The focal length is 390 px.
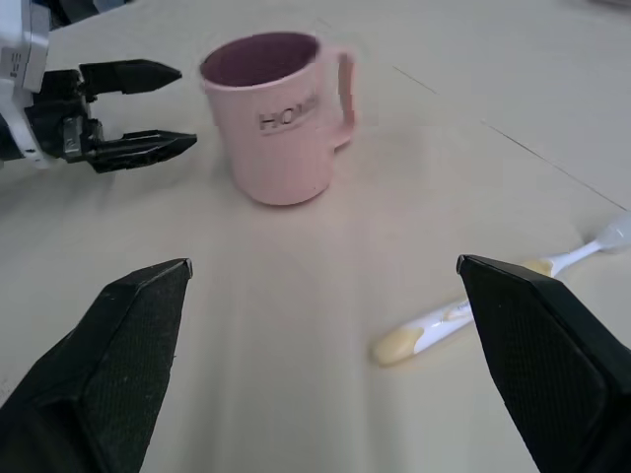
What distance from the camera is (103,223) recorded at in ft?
1.005

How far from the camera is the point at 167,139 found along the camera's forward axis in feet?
0.916

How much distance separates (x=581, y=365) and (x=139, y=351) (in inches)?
2.95

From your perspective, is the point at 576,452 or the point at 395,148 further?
the point at 395,148

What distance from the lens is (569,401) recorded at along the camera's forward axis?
0.062m

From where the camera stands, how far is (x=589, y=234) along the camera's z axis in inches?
9.69

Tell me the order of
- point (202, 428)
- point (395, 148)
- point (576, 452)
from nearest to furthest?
point (576, 452), point (202, 428), point (395, 148)

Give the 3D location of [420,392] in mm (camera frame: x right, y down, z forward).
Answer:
(57, 81, 201)

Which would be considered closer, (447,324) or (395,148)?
(447,324)

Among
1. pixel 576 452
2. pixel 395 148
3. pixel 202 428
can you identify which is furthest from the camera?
pixel 395 148

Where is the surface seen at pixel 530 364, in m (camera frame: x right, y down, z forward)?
(0.041, 0.024, 0.071)

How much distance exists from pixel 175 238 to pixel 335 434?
0.177m

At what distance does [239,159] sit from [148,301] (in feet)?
0.642

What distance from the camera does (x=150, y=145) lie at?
276mm

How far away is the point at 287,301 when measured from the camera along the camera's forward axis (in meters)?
0.246

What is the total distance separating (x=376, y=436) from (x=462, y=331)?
73 millimetres

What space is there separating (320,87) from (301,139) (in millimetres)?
34

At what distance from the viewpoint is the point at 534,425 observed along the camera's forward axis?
0.071 m

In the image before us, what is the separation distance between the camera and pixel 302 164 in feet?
0.857

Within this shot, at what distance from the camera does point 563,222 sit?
256 millimetres

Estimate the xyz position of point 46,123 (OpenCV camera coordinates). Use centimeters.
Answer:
(-17.1, -7.3, 25.0)

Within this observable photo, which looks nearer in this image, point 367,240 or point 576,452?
point 576,452

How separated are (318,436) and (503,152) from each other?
0.248m
